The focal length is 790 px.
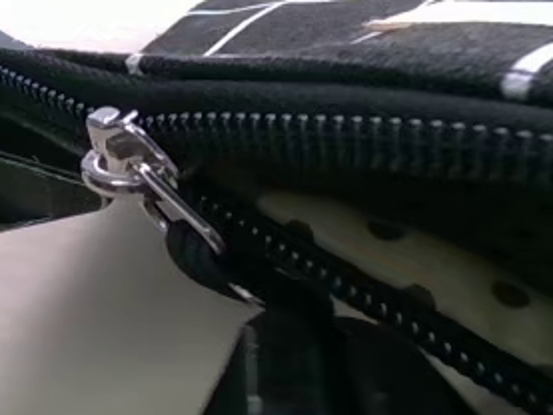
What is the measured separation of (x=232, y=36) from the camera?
10.2 centimetres

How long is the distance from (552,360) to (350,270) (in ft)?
0.074

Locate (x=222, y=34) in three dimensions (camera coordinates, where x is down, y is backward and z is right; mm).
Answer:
(-22, -103, -7)

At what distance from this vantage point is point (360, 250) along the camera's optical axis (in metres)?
0.085

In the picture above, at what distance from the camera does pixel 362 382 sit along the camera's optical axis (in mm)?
76

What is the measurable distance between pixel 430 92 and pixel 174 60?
2.9 cm

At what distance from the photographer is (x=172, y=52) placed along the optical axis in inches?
3.90

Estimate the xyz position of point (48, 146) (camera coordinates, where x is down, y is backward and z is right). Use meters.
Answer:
(-0.007, -0.095, -0.028)

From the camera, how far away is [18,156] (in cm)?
9.6

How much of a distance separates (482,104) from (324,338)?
0.030 meters

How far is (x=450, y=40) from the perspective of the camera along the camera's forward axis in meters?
0.076

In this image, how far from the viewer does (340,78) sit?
0.075m

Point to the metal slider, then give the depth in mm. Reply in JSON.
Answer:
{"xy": [114, 158], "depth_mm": 89}

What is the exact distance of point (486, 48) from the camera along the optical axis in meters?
0.073
